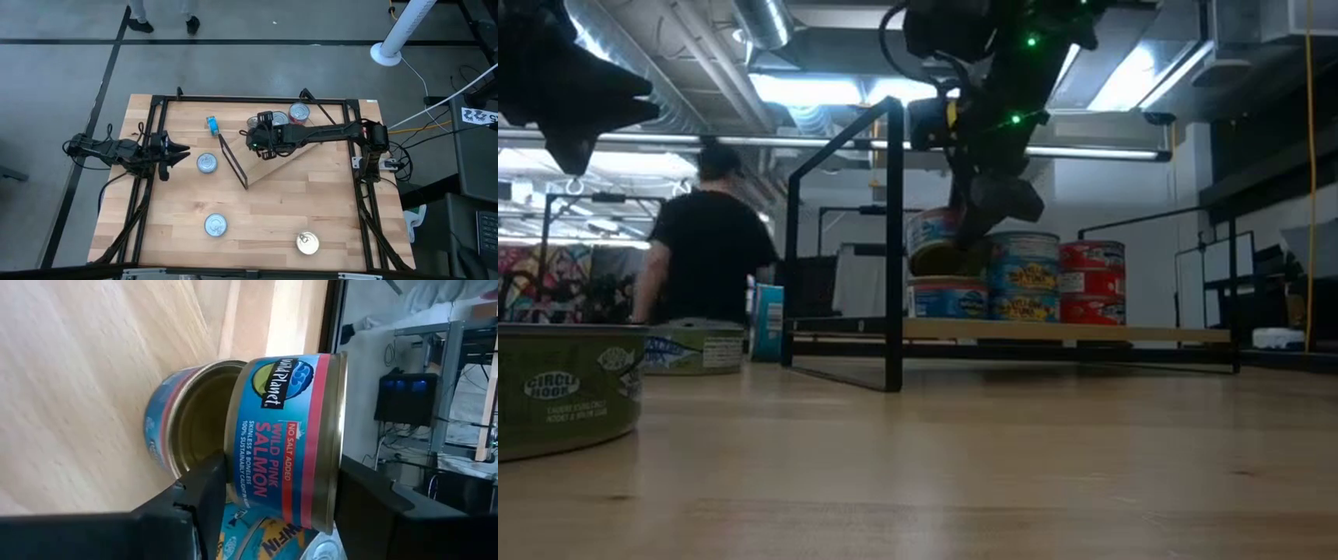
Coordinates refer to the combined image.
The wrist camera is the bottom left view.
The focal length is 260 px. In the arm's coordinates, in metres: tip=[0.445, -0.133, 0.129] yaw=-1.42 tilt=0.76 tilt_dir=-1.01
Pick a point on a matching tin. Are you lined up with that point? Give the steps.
Matching tin: at (183, 428)
Where the gripper would land if lowered straight down: (177, 437)
Error right in the image ≈ -0.018 m, after correcting for the viewing angle (in raw pixels, the point is right of the landing spot)
Error up in the image ≈ 0.012 m
Image right, in the arm's axes = (cos(yaw), sin(yaw)) = (cos(-1.42), sin(-1.42)) = (0.150, -0.989)
Image up, in the arm's axes = (-sin(yaw), cos(yaw)) = (0.989, 0.150)
Move = error right × image right + error up × image up = -0.018 × (0.150, -0.989) + 0.012 × (0.989, 0.150) = (0.009, 0.020) m
Goal = tip + move = (0.445, -0.133) + (0.009, 0.020) = (0.454, -0.113) m
Distance to move = √(0.009² + 0.020²) = 0.022 m
Lined up (within 0.02 m)? 0.022 ≥ 0.02, so no
